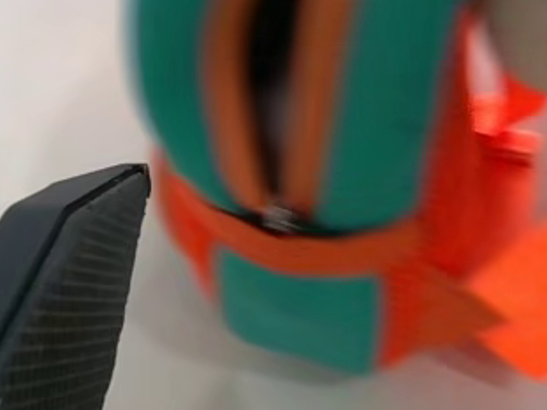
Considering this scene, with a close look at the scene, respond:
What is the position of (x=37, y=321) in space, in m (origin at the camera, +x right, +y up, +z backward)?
(-0.022, -0.011, -0.068)

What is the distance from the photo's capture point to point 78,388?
0.08m

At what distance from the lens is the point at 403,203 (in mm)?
137

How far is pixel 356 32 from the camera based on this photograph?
0.367 feet

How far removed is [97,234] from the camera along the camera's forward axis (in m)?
0.08

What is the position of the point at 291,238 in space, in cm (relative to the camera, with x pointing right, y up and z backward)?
(0.4, -0.7, -14.7)

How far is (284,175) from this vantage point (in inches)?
5.32

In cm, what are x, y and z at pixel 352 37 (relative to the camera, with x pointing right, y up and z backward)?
(1.3, 2.8, -11.2)

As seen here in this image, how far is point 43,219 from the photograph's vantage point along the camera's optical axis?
0.253ft

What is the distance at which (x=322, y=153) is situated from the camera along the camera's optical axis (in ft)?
0.42

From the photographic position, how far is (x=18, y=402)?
6.6cm

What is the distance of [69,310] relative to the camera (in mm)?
75
